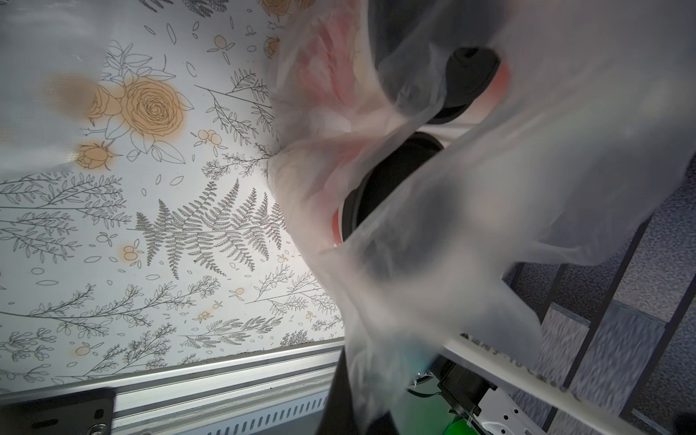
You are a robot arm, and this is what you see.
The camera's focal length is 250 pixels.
Q: How far from the tips of my gripper is the plastic carrier bag near 63,26 in mm?
A: That's about 272 millimeters.
